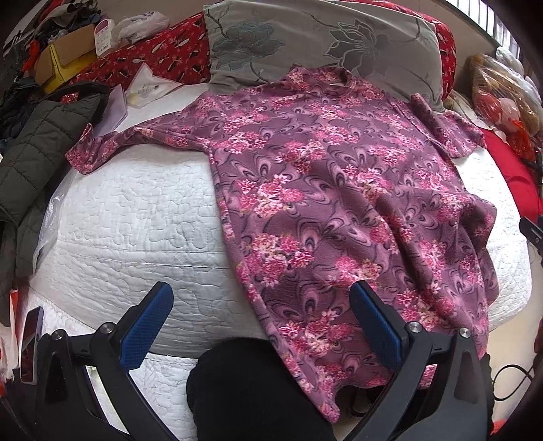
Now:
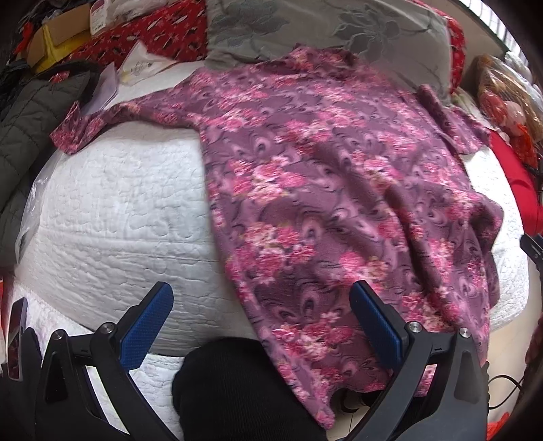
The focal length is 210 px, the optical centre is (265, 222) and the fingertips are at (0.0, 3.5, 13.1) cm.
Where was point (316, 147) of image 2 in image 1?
[313, 164]
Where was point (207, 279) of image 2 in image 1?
[220, 284]
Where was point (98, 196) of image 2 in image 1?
[118, 213]
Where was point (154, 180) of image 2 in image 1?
[170, 199]
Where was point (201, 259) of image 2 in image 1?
[214, 267]
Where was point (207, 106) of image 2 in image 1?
[214, 130]
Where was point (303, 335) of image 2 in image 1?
[306, 332]
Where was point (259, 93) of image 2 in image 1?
[260, 116]
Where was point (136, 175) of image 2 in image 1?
[153, 195]
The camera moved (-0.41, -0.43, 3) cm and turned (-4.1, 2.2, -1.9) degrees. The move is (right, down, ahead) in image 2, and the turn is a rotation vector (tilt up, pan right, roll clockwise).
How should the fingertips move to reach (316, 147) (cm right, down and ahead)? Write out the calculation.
Match in image 1: (313, 164)
Lens distortion: small
Without the rotation = (313, 164) rotated by (4.1, -2.2, 1.9) degrees = (308, 150)
Parallax in x = 308 - 316 = -8 px, too small to triangulate
Estimated depth ≈ 21.8 cm
Right of the camera ≈ 5.7 cm
Down from the camera ≈ -8.4 cm
From the fingertips = (right, down, depth) - fingertips = (5.7, -8.4, 21.8) - (0.0, 3.5, 13.1) = (5.7, -11.9, 8.7) cm
Between the fingers? no
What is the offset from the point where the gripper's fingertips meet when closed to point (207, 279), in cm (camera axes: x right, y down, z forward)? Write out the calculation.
Match in image 1: (220, 284)
Lens distortion: small
Without the rotation = (220, 284) rotated by (4.1, -2.2, 1.9) degrees = (211, 267)
Parallax in y = 267 - 279 = -12 px
Pixels from centre = 267 - 222 = 45 px
Depth = (focal length · move down - pixels from centre · move ahead) / parallax = (210 · (-0.43) - 45 · 3) / (-12) = (-90.3 - 135) / (-12) = -225.3 / (-12) = 18.8 cm
Right of the camera ≈ -5.5 cm
Down from the camera ≈ 5.4 cm
From the fingertips = (right, down, depth) - fingertips = (-5.5, 5.4, 18.8) - (0.0, 3.5, 13.1) = (-5.5, 1.9, 5.7) cm
Between the fingers? no
